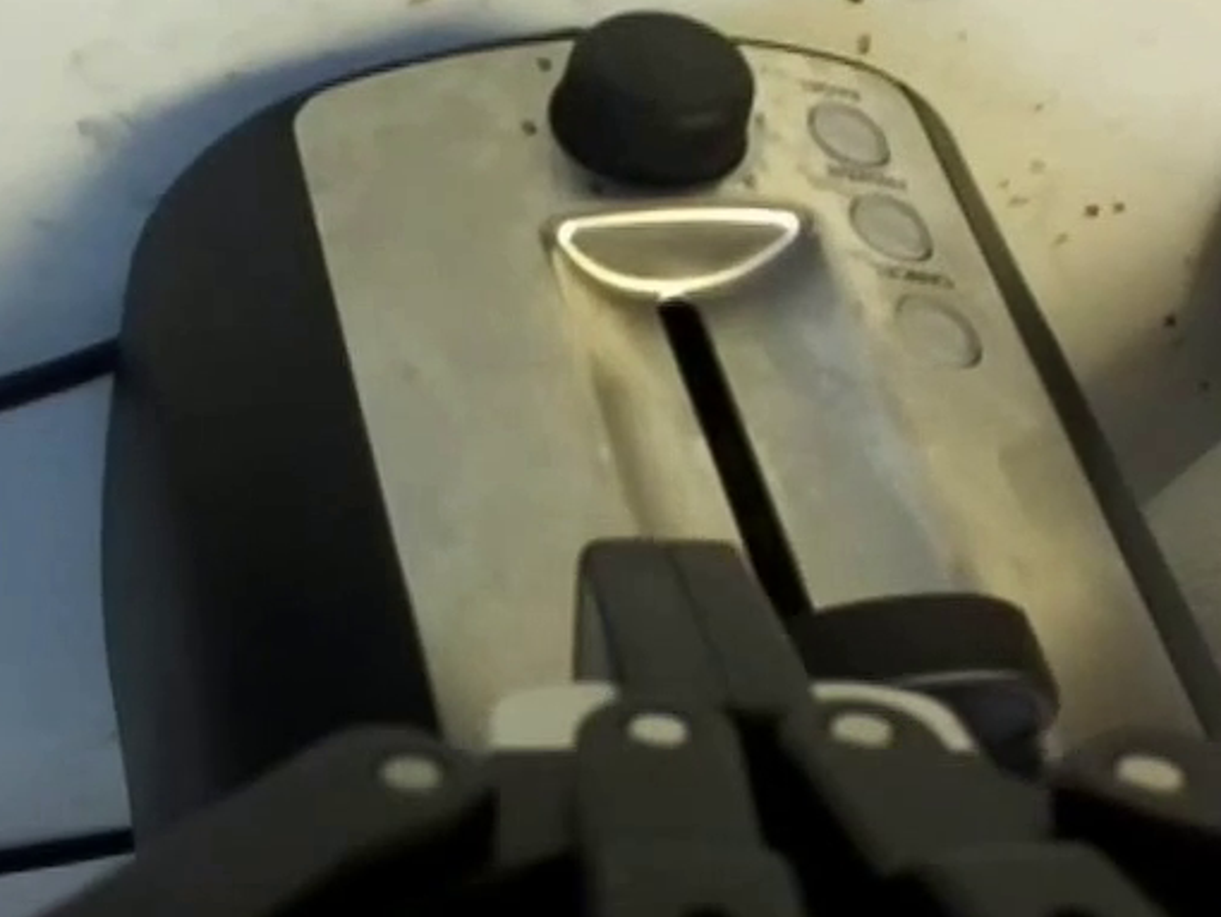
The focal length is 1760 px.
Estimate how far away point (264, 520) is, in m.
0.238
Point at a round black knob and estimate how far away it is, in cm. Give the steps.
Location: (650, 101)
Opposite edges: (557, 86), (751, 114)
Apparent size = sqrt((751 - 557)^2 + (114 - 86)^2) = 196 px
Real size ≈ 2.8 cm
Distance from the camera = focal length * real size / apparent size = 1760 * 2.8 / 196 = 25.1 cm
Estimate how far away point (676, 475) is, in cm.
23.1
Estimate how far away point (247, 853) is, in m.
0.111
